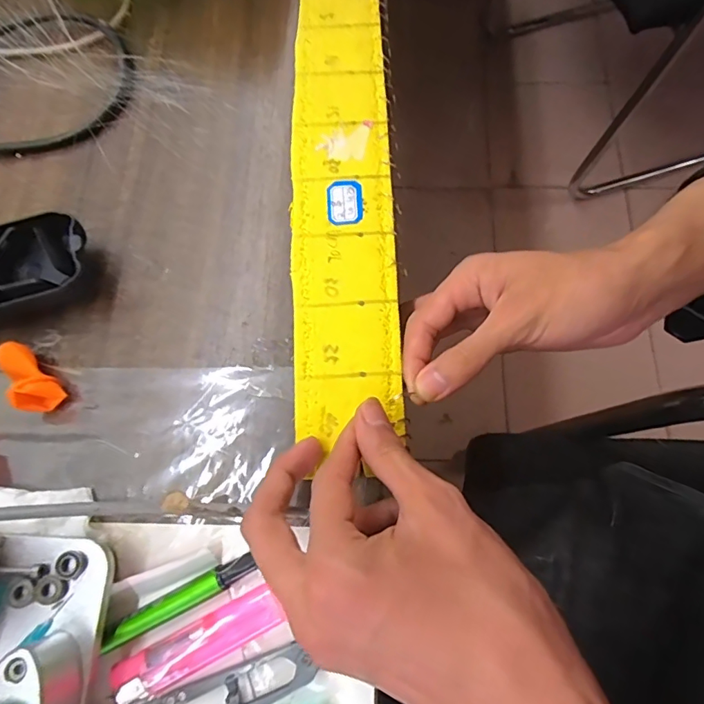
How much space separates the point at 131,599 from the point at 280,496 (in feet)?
0.32

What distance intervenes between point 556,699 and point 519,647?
0.02 m

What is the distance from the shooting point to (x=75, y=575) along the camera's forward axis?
0.726 ft

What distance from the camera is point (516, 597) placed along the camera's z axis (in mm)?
162

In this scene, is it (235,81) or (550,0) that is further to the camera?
(550,0)

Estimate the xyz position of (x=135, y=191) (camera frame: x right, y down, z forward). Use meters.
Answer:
(-0.139, -0.103, 0.309)

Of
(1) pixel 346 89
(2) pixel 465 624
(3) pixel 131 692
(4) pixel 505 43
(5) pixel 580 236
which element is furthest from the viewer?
(4) pixel 505 43

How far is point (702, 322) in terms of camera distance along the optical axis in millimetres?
279

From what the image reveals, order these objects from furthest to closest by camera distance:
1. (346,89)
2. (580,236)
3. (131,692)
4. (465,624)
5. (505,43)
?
(505,43) → (580,236) → (346,89) → (131,692) → (465,624)

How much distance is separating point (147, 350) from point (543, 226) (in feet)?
3.17

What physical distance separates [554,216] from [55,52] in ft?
3.11

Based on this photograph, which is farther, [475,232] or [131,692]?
[475,232]

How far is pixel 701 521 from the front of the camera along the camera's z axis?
0.33 meters

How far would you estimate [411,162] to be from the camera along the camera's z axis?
3.383 ft

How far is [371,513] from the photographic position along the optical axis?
8.85 inches

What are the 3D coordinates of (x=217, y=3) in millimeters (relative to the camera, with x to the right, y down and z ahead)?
(-100, -261, 354)

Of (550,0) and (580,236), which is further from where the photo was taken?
(550,0)

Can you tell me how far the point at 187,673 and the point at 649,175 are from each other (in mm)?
1166

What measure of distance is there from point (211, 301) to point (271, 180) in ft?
0.29

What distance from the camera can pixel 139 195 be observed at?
309mm

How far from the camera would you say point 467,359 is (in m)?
0.24

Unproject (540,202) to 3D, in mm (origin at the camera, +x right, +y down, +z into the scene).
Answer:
(414, -329, 1017)

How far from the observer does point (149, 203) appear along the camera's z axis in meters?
0.31
